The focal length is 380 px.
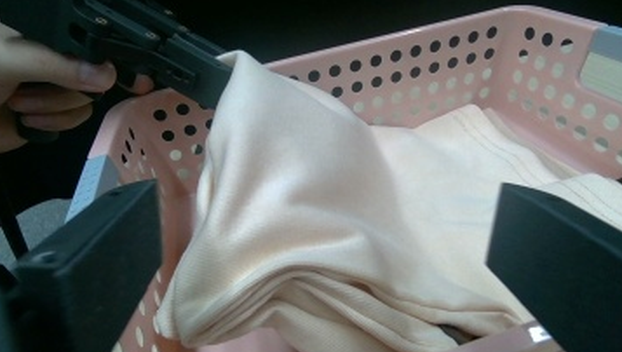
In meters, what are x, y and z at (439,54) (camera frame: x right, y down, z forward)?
(0.093, -0.088, 0.279)

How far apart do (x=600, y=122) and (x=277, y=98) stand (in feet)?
0.662

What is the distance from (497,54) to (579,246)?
0.861 ft

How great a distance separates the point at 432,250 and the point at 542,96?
5.99 inches

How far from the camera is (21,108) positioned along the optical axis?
0.682 feet

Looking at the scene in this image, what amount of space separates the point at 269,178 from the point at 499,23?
228 millimetres

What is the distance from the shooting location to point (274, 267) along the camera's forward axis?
134 mm

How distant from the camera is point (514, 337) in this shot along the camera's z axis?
90 mm

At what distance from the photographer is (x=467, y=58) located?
289mm

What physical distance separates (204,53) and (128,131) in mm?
72

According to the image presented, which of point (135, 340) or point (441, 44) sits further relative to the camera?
point (441, 44)

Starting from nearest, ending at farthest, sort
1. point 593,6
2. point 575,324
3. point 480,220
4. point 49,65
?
point 575,324 < point 49,65 < point 480,220 < point 593,6

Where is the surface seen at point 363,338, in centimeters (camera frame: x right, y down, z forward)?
(2.0, 6.4, 15.1)

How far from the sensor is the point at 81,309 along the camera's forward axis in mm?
57

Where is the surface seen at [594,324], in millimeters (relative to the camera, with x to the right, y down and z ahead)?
(48, 25, 67)

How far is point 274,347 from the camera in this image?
18.3cm

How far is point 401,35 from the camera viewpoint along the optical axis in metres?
0.260

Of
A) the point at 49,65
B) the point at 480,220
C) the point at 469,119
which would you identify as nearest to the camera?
the point at 49,65

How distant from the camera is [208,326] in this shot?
0.441 ft

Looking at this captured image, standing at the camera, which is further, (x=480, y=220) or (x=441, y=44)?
(x=441, y=44)

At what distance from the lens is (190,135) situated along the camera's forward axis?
25.7cm
